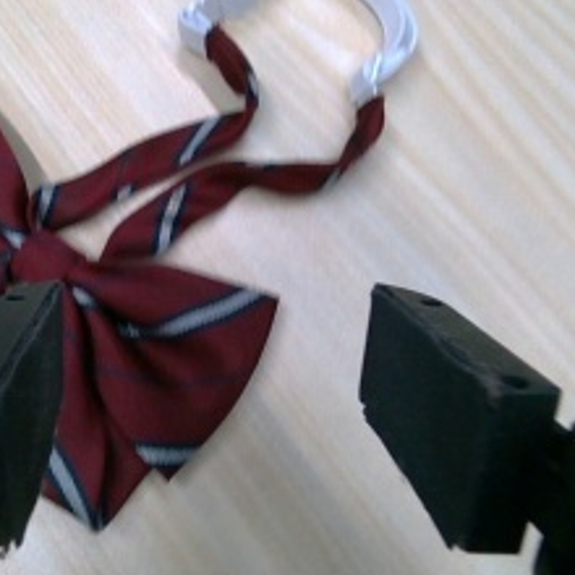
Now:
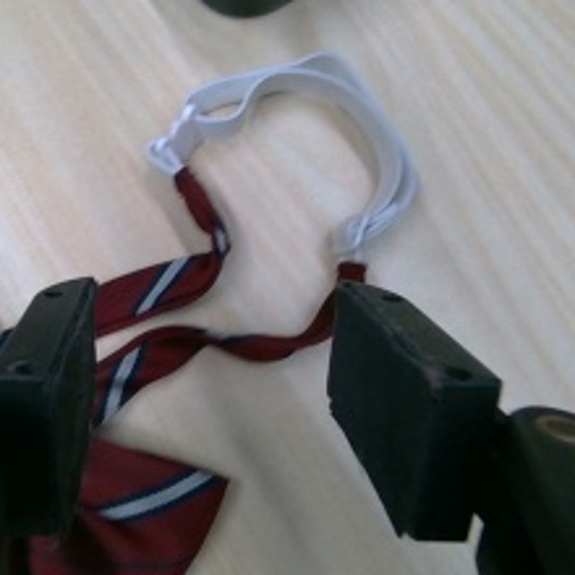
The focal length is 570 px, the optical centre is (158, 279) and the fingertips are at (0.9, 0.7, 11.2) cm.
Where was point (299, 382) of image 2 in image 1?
[332, 215]
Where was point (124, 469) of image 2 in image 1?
[180, 286]
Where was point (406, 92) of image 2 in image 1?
out of view
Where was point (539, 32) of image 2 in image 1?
out of view
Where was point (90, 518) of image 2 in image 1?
[146, 342]
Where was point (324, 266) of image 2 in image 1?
[344, 114]
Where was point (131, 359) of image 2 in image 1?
[178, 197]
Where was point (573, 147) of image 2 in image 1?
[548, 5]
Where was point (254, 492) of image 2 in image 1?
[301, 316]
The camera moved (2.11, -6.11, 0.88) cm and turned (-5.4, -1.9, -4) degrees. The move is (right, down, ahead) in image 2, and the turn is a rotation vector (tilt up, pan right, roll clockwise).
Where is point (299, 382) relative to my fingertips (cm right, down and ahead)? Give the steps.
Match in image 1: (332, 215)
Lens distortion: small
Without the rotation = (332, 215) rotated by (5.4, 1.9, 4) degrees = (362, 172)
Disparity in y = 172 - 382 = -210 px
Pixels from centre = 172 - 279 = -107 px
Depth = (focal length * move down - pixels from centre * move ahead) / disparity = (570 * (-6.11) - (-107) * 0.88) / (-210) = (-3482.7 - (-94.16)) / (-210) = -3388.54 / (-210) = 16.1 cm
Right of the camera = (x - centre x) * depth / focal length = (299 - 158) * 16.1 / 570 = 4.0 cm
Down from the camera = (y - centre y) * depth / focal length = (382 - 279) * 16.1 / 570 = 2.9 cm
Offset = (right, down, depth) - fingertips = (4.0, 2.9, 16.1) - (0.9, 0.7, 11.2) = (3.1, 2.2, 4.9) cm
Would the fingertips close on that exact spot? no
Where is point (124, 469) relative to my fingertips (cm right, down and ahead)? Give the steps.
Match in image 1: (180, 286)
Lens distortion: small
Without the rotation = (180, 286) rotated by (5.4, 1.9, 4) degrees = (200, 234)
Disparity in y = 234 - 469 = -235 px
Pixels from centre = 234 - 279 = -45 px
Depth = (focal length * move down - pixels from centre * move ahead) / disparity = (570 * (-6.11) - (-45) * 0.88) / (-235) = (-3482.7 - (-39.6)) / (-235) = -3443.1 / (-235) = 14.7 cm
Right of the camera = (x - centre x) * depth / focal length = (124 - 158) * 14.7 / 570 = -0.9 cm
Down from the camera = (y - centre y) * depth / focal length = (469 - 279) * 14.7 / 570 = 4.9 cm
Offset = (right, down, depth) - fingertips = (-0.9, 4.9, 14.7) - (0.9, 0.7, 11.2) = (-1.8, 4.2, 3.5) cm
Would the fingertips close on that exact spot? no
